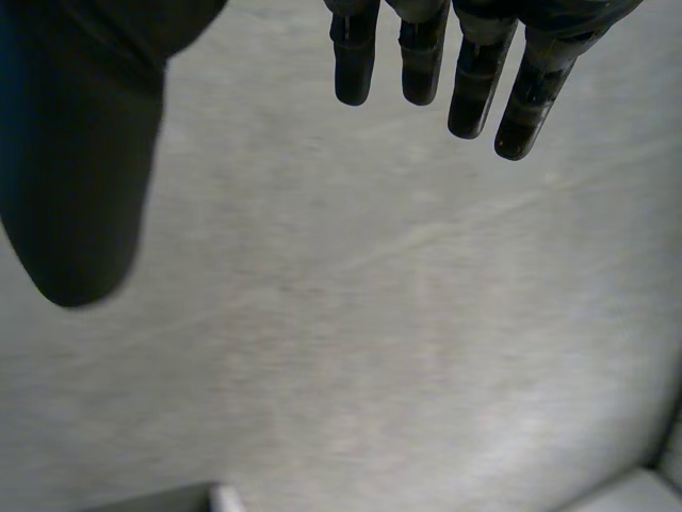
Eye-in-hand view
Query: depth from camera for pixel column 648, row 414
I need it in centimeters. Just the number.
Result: 167
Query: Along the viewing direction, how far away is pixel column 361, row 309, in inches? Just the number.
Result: 35
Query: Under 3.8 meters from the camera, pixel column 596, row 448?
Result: Yes.
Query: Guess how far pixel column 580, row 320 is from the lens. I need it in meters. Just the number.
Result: 1.21
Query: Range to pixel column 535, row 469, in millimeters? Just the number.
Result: 1543
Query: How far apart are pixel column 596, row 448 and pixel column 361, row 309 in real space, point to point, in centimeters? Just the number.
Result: 139
